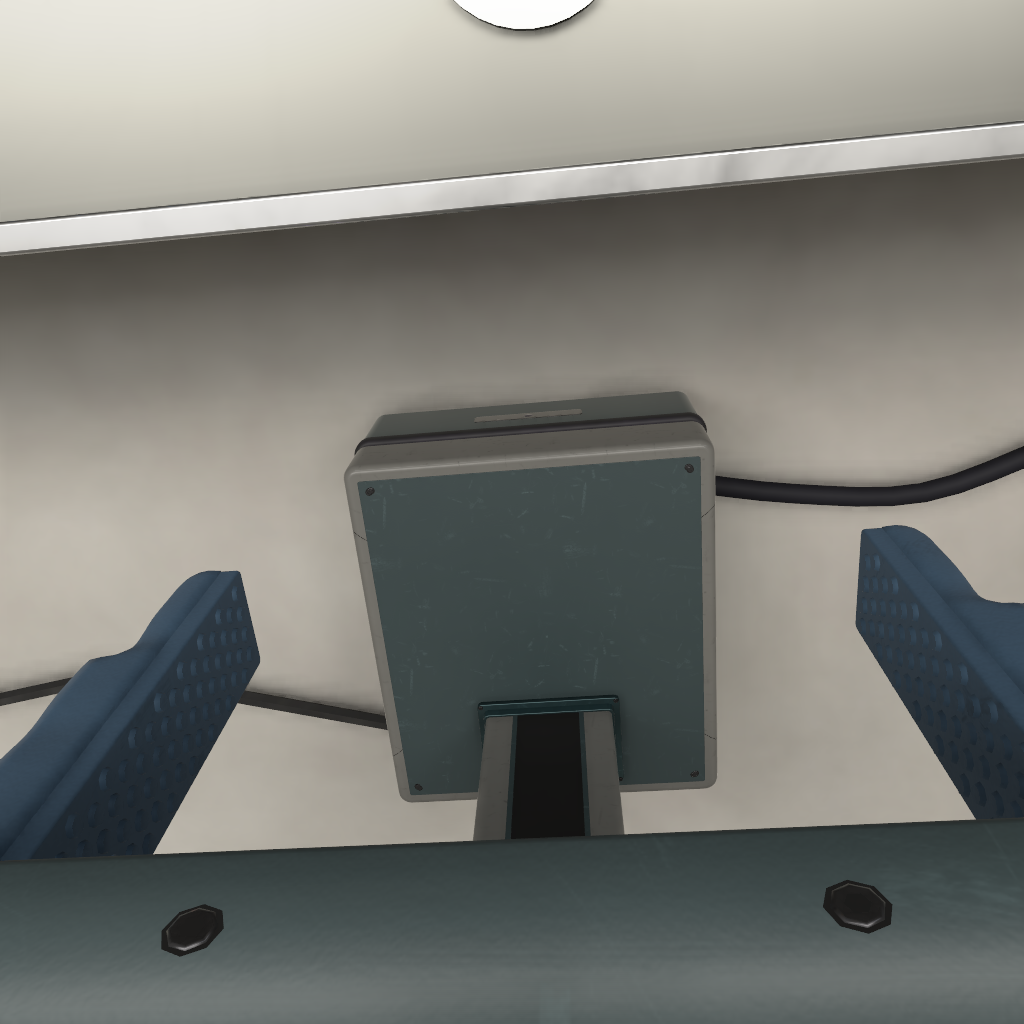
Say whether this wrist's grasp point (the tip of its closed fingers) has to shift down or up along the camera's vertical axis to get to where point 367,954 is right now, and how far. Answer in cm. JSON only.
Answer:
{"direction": "down", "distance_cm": 1.7}

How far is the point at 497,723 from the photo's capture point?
1115mm

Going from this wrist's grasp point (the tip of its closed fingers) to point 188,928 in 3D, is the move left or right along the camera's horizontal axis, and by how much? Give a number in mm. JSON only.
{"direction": "left", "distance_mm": 31}

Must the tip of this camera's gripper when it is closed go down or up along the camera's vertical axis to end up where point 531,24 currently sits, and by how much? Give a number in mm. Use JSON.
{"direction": "up", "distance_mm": 220}

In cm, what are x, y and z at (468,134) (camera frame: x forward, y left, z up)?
(39.8, 1.9, 16.9)

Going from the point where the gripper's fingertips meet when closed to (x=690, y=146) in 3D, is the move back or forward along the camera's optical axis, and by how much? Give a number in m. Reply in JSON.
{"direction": "forward", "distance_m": 0.233}

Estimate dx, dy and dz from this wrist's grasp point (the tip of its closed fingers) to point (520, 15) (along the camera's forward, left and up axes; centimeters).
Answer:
(20.9, 0.3, 22.3)

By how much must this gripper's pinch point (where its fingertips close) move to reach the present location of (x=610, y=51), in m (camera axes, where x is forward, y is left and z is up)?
(0.220, -0.036, 0.214)

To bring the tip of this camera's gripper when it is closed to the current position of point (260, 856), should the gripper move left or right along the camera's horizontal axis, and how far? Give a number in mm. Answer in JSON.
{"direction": "left", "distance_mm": 28}

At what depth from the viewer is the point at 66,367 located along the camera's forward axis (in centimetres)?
125.4

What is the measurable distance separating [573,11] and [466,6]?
0.045 m

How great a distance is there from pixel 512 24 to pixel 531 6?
0.010 meters

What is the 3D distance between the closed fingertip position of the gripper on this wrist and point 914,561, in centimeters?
6.2

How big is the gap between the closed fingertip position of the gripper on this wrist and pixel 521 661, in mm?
970

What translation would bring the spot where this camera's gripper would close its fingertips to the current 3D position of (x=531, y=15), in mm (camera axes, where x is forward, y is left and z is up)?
(209, -2, 223)

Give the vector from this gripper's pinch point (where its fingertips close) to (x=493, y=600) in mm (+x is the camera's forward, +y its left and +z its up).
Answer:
(923, 29, -93)

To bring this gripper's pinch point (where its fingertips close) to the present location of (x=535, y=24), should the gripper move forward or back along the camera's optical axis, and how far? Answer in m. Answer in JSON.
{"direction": "forward", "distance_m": 0.210}

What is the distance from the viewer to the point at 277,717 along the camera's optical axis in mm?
1469

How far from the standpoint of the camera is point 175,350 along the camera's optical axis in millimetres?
1239
